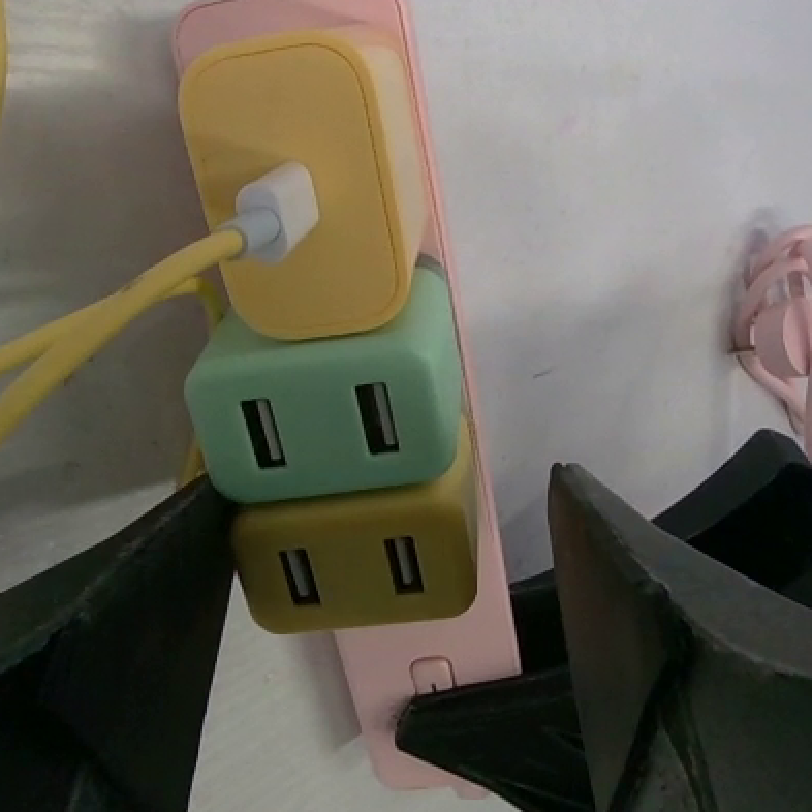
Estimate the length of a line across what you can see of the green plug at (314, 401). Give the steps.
Real size: about 4.3 cm
Opposite edges: (195, 431), (460, 366)
Size in the image = sqrt((460 - 195)^2 + (431 - 366)^2) = 273 px
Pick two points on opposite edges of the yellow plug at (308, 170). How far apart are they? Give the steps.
Real size: about 4.3 cm
Opposite edges: (283, 35), (339, 333)
Size in the image = sqrt((339 - 283)^2 + (333 - 35)^2) = 303 px
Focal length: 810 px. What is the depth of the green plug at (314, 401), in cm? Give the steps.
Distance = focal length * real size / size in the image = 810 * 4.3 / 273 = 12.8 cm
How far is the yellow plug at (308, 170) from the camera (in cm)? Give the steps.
Distance = focal length * real size / size in the image = 810 * 4.3 / 303 = 11.5 cm
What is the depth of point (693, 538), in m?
0.222
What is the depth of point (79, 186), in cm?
15.3
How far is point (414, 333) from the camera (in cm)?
12.4
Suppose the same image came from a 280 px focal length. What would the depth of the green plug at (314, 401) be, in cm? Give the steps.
Distance = focal length * real size / size in the image = 280 * 4.3 / 273 = 4.4 cm
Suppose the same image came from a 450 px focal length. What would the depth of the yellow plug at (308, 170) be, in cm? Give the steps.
Distance = focal length * real size / size in the image = 450 * 4.3 / 303 = 6.4 cm
